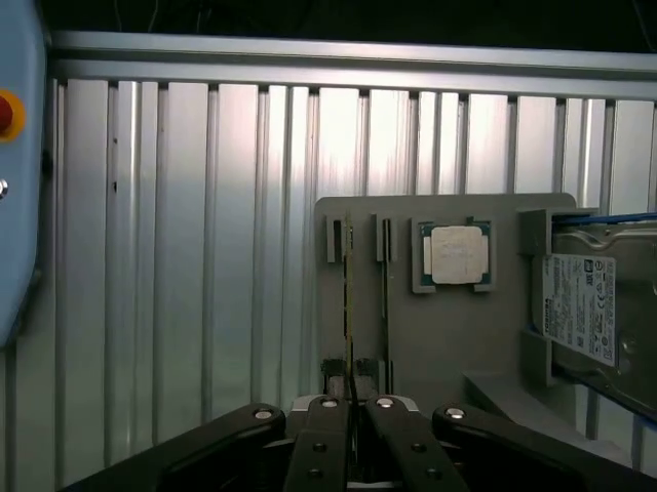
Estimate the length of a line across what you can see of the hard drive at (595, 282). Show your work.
Real size: about 10.4 cm
Edge pixels: (595, 218), (595, 388)
Size in the image = 388 - 218 = 170 px
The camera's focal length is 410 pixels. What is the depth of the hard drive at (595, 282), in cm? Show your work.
Depth = focal length * real size / size in the image = 410 * 10.4 / 170 = 25.1 cm
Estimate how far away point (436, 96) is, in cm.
32.3
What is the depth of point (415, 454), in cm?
8.2
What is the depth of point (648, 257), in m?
0.199
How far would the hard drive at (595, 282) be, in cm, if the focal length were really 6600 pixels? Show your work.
Depth = focal length * real size / size in the image = 6600 * 10.4 / 170 = 403.8 cm
